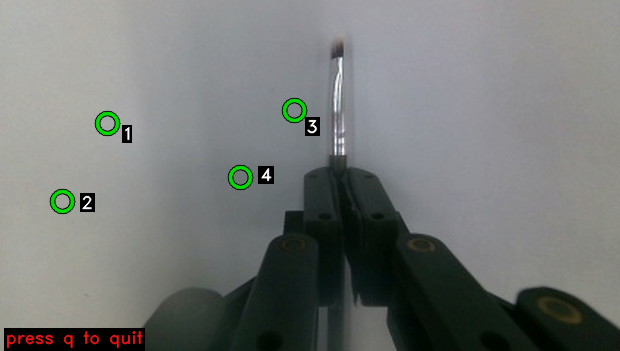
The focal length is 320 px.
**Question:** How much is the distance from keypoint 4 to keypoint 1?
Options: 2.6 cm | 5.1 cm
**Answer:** 5.1 cm

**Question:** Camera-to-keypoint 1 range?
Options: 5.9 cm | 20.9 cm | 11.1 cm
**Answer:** 11.1 cm

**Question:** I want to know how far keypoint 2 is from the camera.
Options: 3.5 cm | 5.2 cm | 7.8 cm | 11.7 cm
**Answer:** 11.7 cm

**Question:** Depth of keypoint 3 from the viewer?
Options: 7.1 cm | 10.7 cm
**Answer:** 10.7 cm

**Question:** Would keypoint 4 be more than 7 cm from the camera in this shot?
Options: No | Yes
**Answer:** Yes

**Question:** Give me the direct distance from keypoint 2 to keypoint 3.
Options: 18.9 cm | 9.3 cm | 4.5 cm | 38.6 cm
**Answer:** 9.3 cm

